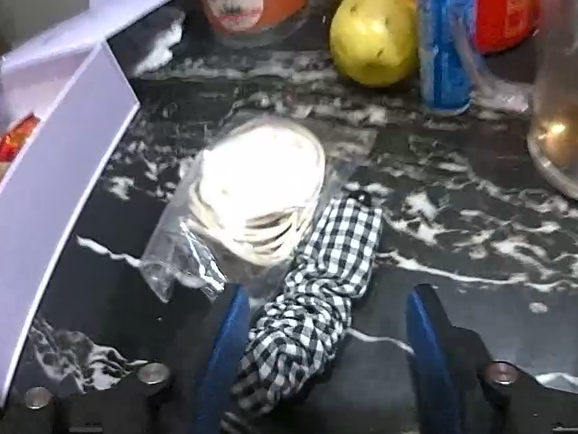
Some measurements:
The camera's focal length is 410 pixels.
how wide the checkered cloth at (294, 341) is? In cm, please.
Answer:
2.7cm
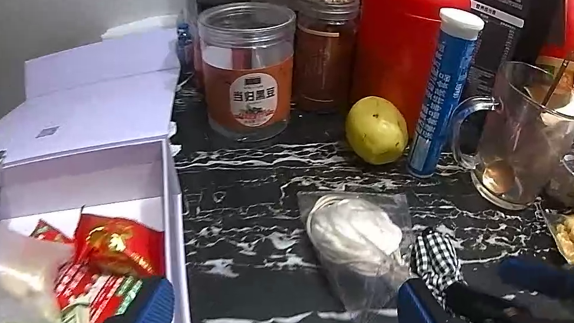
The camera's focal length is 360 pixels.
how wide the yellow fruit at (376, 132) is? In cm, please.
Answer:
5.8cm
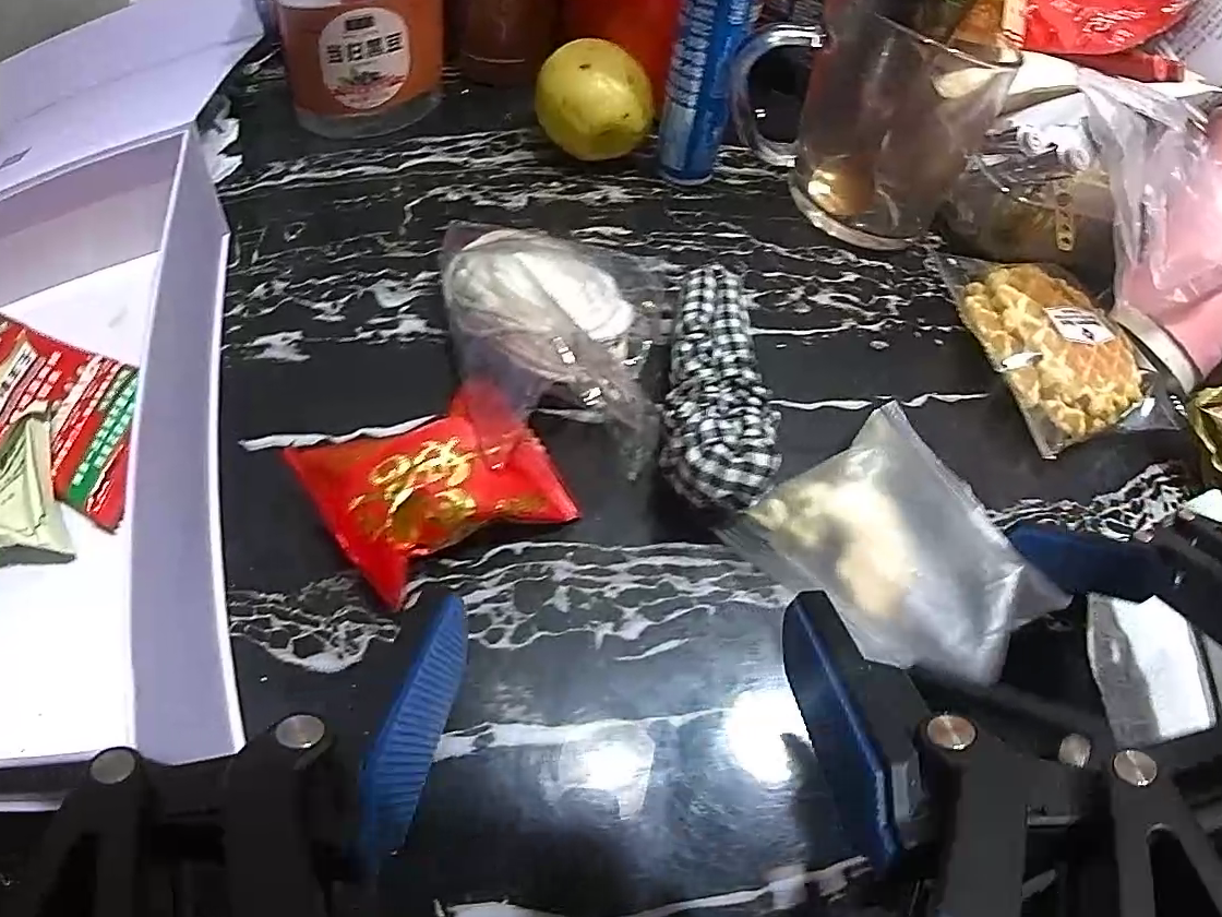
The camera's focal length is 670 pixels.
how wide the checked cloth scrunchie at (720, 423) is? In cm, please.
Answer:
3.1cm
